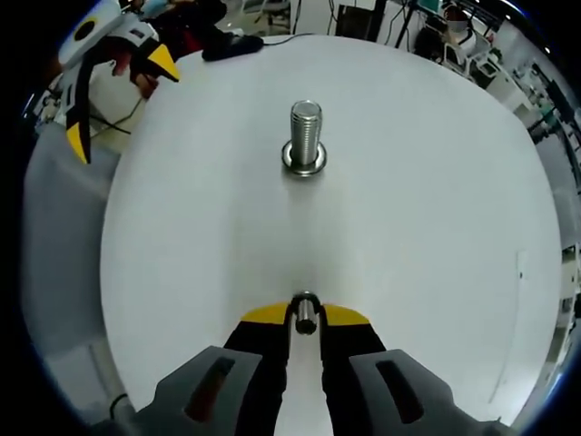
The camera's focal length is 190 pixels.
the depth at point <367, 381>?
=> 0.042m
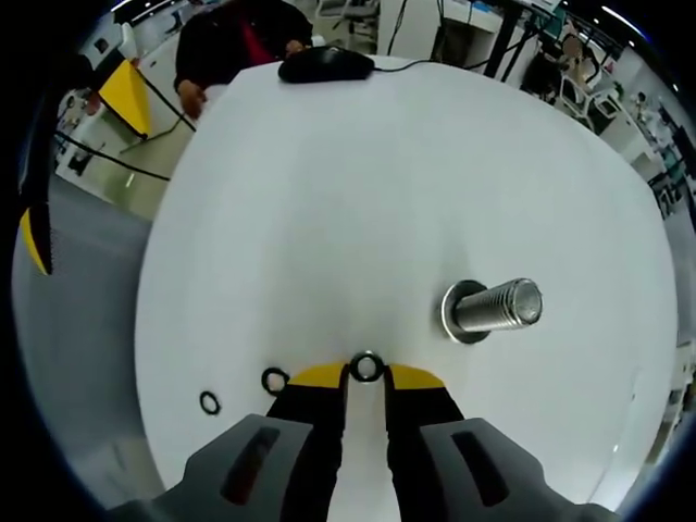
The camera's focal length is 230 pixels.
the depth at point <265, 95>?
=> 0.191m
